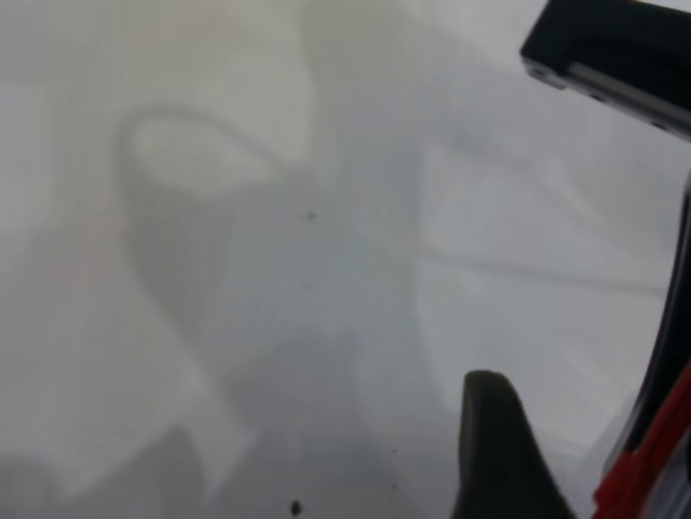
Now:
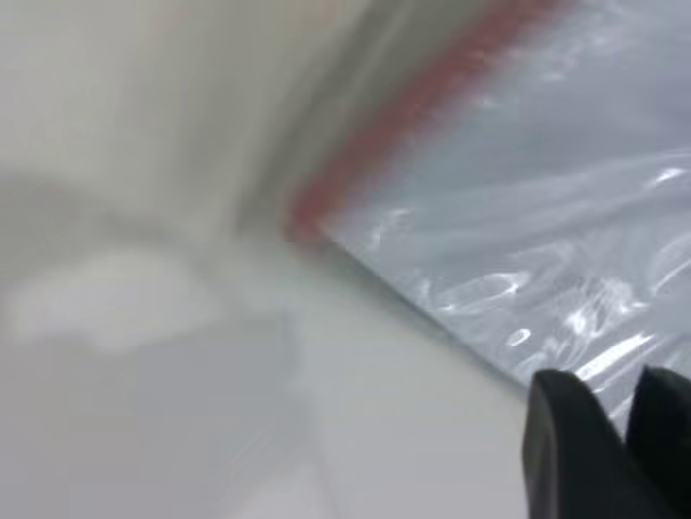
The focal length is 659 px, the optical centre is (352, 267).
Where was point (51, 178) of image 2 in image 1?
out of view
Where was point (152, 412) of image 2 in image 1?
out of view
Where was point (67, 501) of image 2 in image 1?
out of view
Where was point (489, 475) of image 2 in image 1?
out of view
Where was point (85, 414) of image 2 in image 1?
out of view
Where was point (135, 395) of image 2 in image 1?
out of view
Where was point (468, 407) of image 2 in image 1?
out of view
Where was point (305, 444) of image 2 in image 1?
out of view
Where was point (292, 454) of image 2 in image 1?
out of view
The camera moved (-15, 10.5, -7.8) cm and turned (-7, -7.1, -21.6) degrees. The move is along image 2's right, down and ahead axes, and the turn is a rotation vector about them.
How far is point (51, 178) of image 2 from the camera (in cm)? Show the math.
In image 1: out of view, so can't triangulate
Depth by eye ≈ 18.0 cm
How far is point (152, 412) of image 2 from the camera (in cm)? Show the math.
In image 1: out of view, so can't triangulate
Depth by eye ≈ 19.8 cm
